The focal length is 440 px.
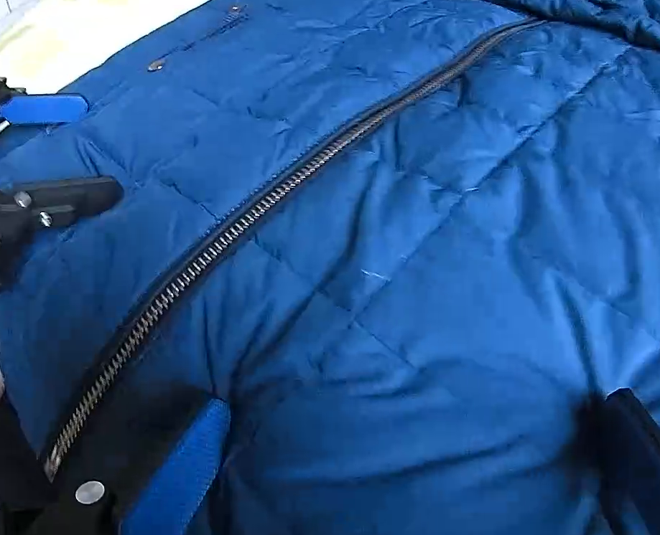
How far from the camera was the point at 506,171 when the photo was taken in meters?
0.160

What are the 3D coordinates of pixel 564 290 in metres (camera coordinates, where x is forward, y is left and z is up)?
(0.127, -0.074, -0.007)

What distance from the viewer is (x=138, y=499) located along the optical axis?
0.072 metres

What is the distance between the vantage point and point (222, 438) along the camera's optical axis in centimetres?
11.8

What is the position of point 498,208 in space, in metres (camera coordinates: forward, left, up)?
(0.150, -0.060, 0.022)

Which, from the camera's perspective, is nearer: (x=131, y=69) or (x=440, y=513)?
(x=440, y=513)

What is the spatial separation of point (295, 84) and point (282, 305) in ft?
0.439

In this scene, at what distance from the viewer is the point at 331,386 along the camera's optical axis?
0.124 meters

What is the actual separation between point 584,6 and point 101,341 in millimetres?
334

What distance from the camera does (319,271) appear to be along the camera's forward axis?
14.8 cm

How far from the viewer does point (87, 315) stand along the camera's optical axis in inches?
6.18

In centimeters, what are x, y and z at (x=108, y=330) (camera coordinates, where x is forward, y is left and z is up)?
(15.1, 8.5, -2.3)

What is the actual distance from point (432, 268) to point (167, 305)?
94mm

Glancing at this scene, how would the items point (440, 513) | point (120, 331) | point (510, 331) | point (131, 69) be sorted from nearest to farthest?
point (440, 513), point (510, 331), point (120, 331), point (131, 69)

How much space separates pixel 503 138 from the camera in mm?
171

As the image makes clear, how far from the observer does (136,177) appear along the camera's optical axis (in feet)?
0.660

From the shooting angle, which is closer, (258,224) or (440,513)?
(440,513)

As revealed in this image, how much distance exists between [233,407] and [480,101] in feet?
0.549

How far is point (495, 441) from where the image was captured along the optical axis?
106 millimetres

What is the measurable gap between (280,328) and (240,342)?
1.4cm

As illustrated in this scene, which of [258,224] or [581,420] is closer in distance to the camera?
[581,420]

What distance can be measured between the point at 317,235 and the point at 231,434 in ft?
0.242

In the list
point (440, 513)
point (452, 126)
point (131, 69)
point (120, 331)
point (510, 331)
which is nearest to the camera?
point (440, 513)
